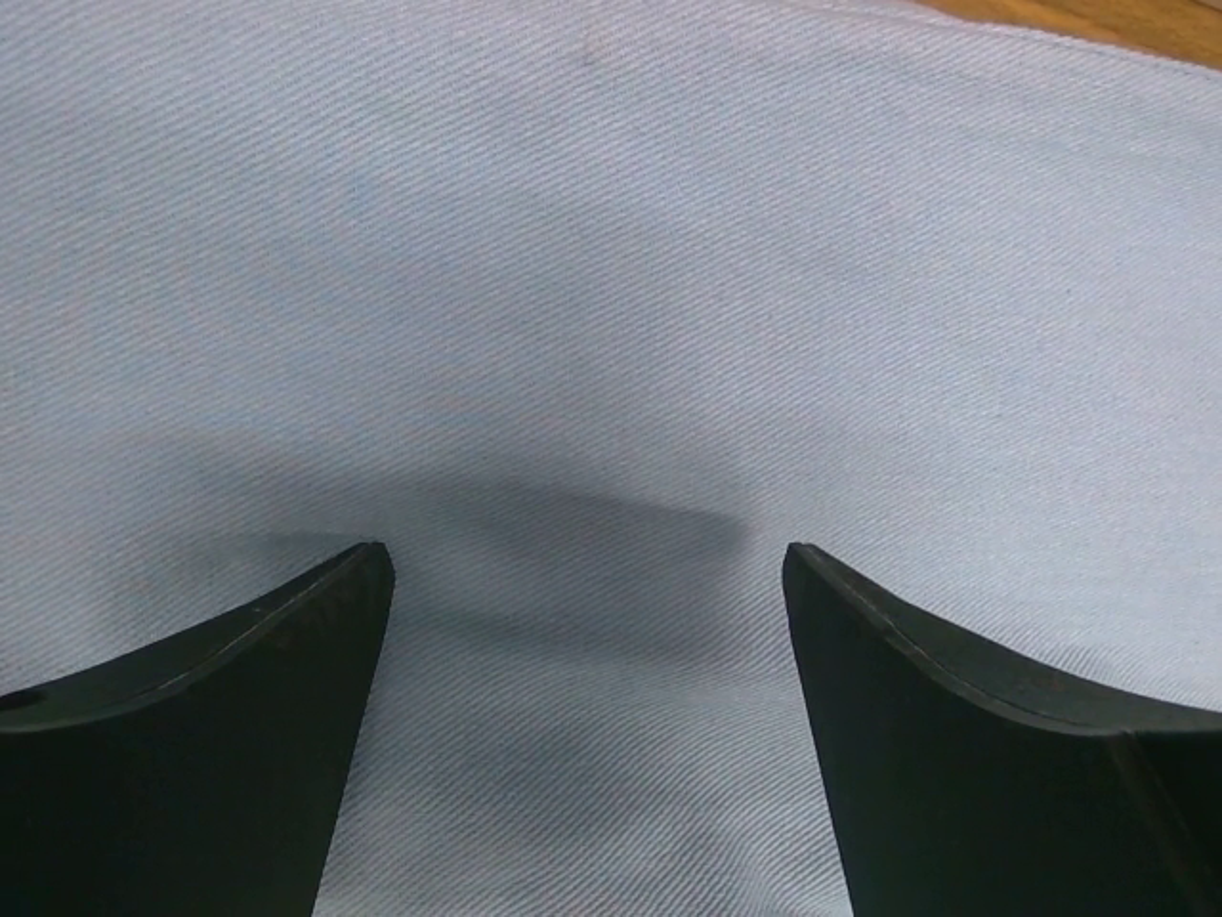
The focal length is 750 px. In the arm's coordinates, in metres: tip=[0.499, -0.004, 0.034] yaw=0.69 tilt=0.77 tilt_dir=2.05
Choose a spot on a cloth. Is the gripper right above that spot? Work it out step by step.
Cloth: at (611, 287)
Where the gripper would land: (578, 552)
Gap right in the picture ~ 0.007 m
Gap up in the picture ~ 0.054 m
Picture right, in the arm's axes = (cos(yaw), sin(yaw)) = (cos(0.69), sin(0.69)) = (0.771, 0.637)
Picture up, in the arm's axes = (-sin(yaw), cos(yaw)) = (-0.637, 0.771)
Move = gap right * picture right + gap up * picture up = 0.007 * (0.771, 0.637) + 0.054 * (-0.637, 0.771) = (-0.029, 0.046) m
Target = tip + move = (0.499, -0.004) + (-0.029, 0.046) = (0.470, 0.042) m
Length of the move = sqrt((-0.029)**2 + 0.046**2) = 0.054 m
Lined up (within 0.02 m)? 0.054 >= 0.02, so no
